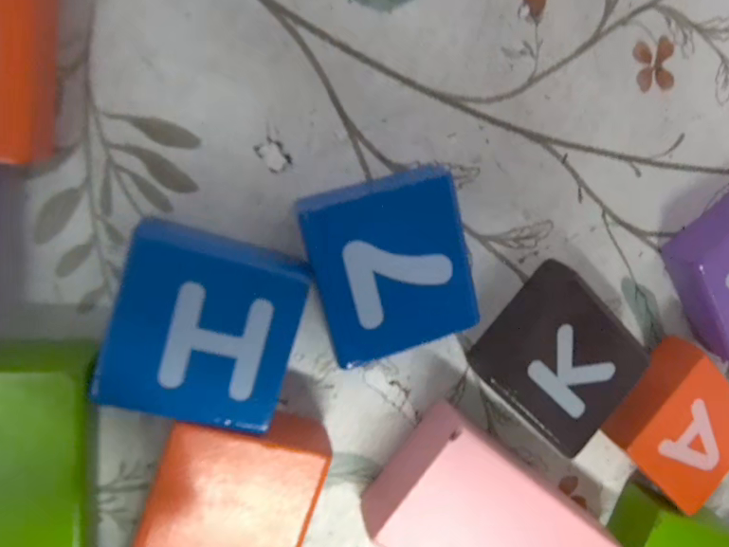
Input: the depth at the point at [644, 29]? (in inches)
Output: 5.3
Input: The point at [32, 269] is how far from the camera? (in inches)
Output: 5.0
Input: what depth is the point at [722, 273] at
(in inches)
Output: 5.2
